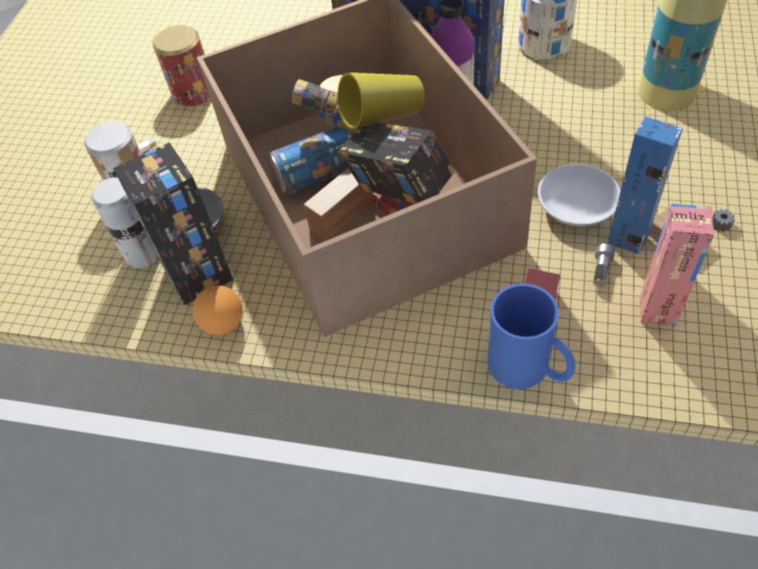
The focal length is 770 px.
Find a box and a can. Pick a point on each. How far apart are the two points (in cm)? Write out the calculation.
Box: at (175, 221), depth ≈ 91.9 cm
Can: at (181, 64), depth ≈ 120.0 cm
Gap across the image ≈ 27.6 cm
Depth gap = 120.0 − 91.9 = 28.1 cm
Straight-line distance = √(gap across the image² + depth gap²) = √(27.6² + 28.1²) = 39.4 cm
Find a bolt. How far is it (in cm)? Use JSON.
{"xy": [602, 263], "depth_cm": 99.4}
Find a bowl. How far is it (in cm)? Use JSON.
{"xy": [579, 194], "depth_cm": 108.7}
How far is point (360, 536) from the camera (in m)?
0.809
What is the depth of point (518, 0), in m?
1.370
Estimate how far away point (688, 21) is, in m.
1.049
